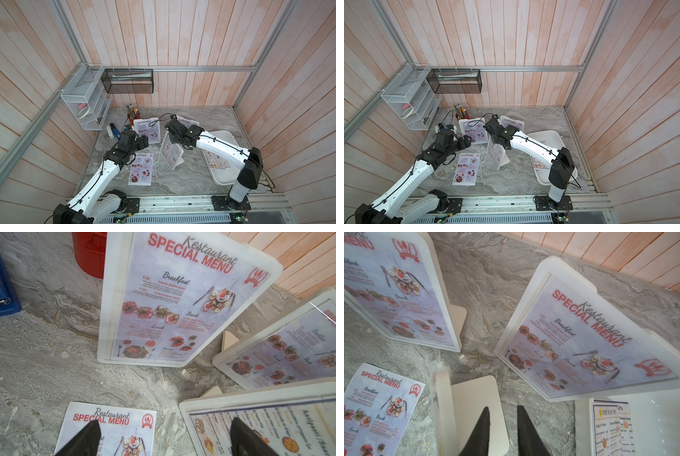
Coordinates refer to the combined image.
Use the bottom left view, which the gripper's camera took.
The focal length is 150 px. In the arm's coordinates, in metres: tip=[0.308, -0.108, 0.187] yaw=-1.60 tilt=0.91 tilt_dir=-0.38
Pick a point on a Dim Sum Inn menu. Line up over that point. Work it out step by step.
Dim Sum Inn menu: at (277, 425)
Where the gripper would land: (122, 410)
Error right in the picture ≈ 0.147 m
Error up in the picture ≈ -0.012 m
Picture right, in the arm's axes = (cos(yaw), sin(yaw)) = (cos(-1.60), sin(-1.60)) = (-0.029, -1.000)
Picture up, in the arm's axes = (-sin(yaw), cos(yaw)) = (1.000, -0.029)
Move = error right · picture right + error up · picture up = 0.147 · (-0.029, -1.000) + (-0.012) · (1.000, -0.029) = (-0.016, -0.147) m
New position = tip + move = (0.308, -0.108) + (-0.016, -0.147) = (0.292, -0.255) m
Length of the move = √((-0.016)² + (-0.147)²) = 0.148 m
Lined up before the move (within 0.02 m)? 0.148 ≥ 0.02, so no
